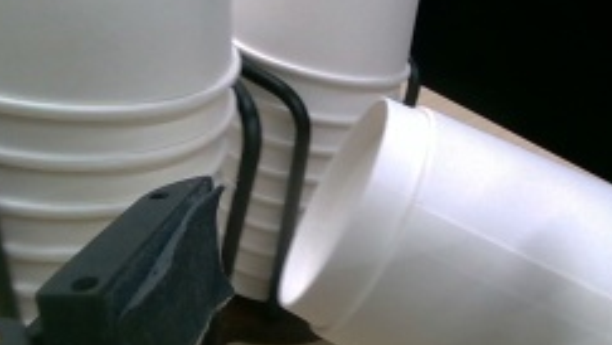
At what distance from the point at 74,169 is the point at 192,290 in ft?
0.221

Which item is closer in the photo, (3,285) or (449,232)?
(449,232)

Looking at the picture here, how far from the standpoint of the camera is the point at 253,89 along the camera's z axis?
21.9cm

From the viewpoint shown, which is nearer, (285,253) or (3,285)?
(3,285)

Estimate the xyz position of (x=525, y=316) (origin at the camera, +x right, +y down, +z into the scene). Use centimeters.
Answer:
(4.9, 3.2, 11.7)

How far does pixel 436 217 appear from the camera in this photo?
116 millimetres

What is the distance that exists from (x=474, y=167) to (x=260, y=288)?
15.7cm

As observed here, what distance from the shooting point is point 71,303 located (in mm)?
67

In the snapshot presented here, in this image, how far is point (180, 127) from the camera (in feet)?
0.511

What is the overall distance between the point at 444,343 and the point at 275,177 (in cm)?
12.4

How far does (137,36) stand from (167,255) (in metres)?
0.073

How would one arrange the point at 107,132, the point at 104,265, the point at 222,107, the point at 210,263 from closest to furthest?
1. the point at 104,265
2. the point at 210,263
3. the point at 107,132
4. the point at 222,107

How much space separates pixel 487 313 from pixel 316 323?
0.129 ft

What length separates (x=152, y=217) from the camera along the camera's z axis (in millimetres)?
86

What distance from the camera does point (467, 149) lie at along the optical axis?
4.88 inches

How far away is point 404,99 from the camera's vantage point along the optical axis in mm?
261

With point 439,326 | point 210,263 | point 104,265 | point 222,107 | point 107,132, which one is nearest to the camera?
point 104,265

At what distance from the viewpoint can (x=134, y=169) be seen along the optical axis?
0.498 ft

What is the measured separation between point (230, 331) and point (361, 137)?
15.3cm

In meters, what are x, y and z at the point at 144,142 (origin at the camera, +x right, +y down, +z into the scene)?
(-0.042, -0.008, 0.150)

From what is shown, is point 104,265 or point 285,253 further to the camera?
point 285,253

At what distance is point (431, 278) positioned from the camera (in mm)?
117

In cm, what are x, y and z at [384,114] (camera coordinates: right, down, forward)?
(1.9, -1.4, 13.1)
